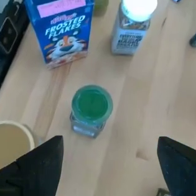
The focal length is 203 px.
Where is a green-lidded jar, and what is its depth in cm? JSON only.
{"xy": [91, 106], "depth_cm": 21.6}
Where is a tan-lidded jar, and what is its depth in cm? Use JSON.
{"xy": [5, 148], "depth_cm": 19.5}
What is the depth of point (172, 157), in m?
0.091
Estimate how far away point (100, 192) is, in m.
0.295
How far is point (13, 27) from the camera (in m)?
0.318
